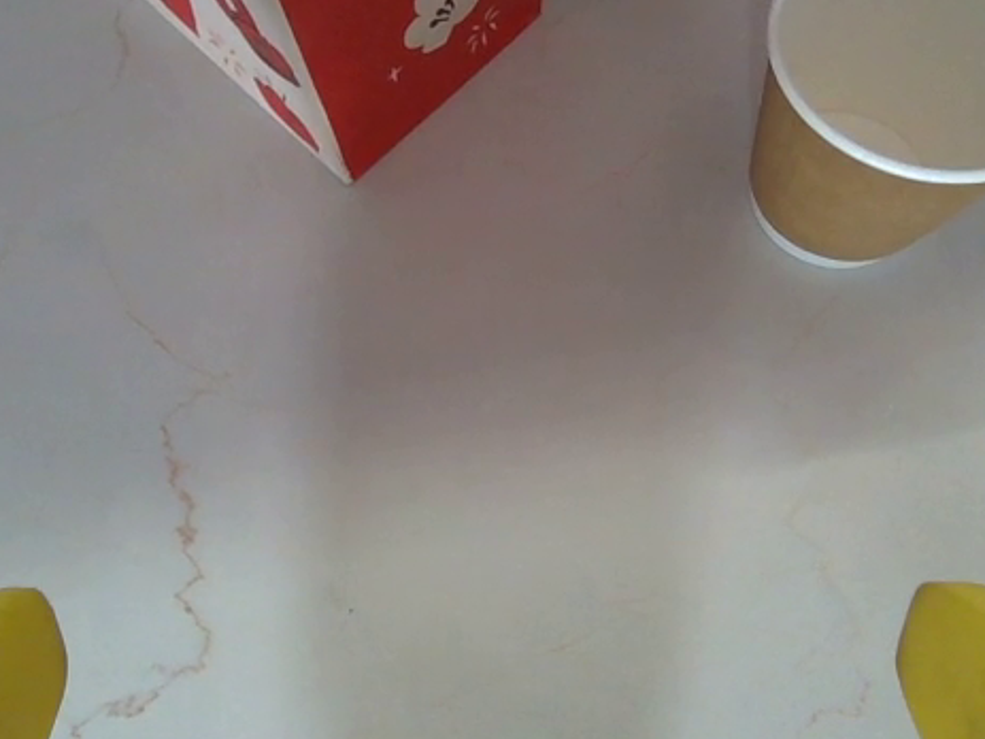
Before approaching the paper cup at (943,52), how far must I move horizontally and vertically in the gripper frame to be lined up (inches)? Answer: In the gripper's frame, pointing the fingers straight at the paper cup at (943,52) calls for a shift of 5.8 in right and 1.4 in up.
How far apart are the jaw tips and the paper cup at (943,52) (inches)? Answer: The paper cup at (943,52) lies roughly 9.9 in from the fingertips.
